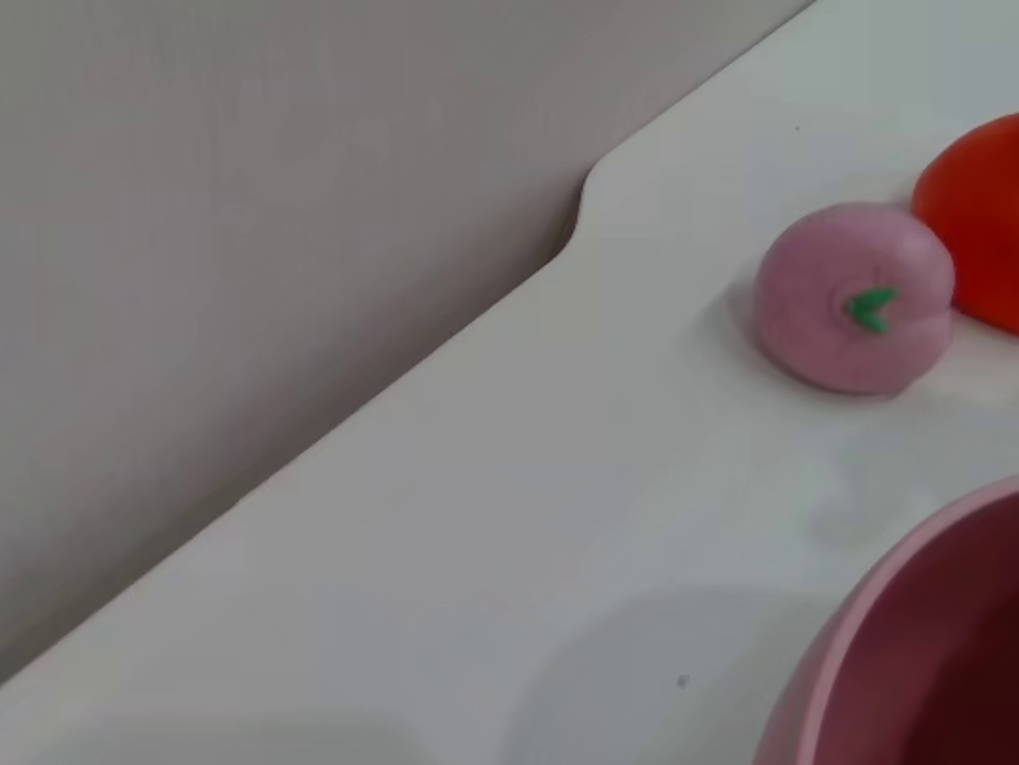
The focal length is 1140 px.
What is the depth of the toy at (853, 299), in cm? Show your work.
Physical span ≈ 6.3 cm
Endpoints: (853, 203), (853, 391)
Span in pixels = 391 − 203 = 188 px
Distance from the camera = focal length × physical span / span in pixels = 1140 × 6.3 / 188 = 38.2 cm
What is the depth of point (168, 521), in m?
0.373
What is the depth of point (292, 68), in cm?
30.3
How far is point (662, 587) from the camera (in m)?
0.340
